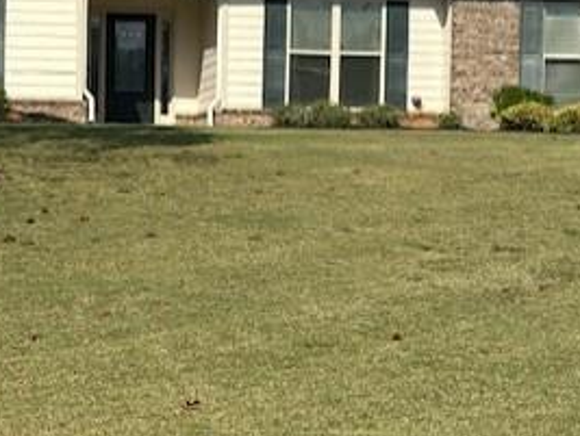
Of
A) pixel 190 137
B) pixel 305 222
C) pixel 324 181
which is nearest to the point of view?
pixel 305 222

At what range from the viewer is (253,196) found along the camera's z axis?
42.7 ft

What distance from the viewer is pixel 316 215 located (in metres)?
12.1

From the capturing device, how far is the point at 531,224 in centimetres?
1189

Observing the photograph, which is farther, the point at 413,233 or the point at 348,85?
the point at 348,85

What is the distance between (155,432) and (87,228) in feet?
17.7

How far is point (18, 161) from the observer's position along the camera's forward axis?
1480 centimetres

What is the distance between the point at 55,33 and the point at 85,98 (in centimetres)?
129

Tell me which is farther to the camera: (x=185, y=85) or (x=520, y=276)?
(x=185, y=85)

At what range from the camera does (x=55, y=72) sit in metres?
23.5

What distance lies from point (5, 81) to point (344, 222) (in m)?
12.9

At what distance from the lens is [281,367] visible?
7.36 metres

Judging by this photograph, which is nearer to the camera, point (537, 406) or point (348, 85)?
point (537, 406)

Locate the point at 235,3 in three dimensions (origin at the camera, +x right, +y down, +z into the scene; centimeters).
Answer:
(-98, -392, 2442)

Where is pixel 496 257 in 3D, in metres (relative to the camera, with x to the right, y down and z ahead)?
(1.57, 0.29, 10.55)

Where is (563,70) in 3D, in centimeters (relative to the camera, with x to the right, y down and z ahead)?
(496, -270, 2508)

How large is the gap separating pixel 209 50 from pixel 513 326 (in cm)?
1820

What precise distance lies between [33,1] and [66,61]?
122 cm

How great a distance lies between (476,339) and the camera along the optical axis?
8.04m

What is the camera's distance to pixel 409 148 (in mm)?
17005

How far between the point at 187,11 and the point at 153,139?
10.0 metres

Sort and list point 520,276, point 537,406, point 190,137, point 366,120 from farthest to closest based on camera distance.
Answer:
1. point 366,120
2. point 190,137
3. point 520,276
4. point 537,406

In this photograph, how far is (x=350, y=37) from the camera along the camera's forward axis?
81.9ft
